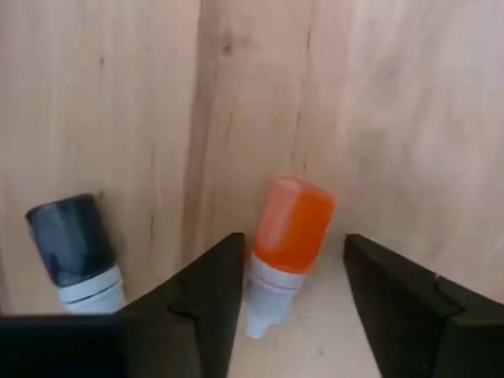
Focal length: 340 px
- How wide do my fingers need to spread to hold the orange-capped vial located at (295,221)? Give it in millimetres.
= 17
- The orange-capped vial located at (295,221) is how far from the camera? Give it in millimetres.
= 95
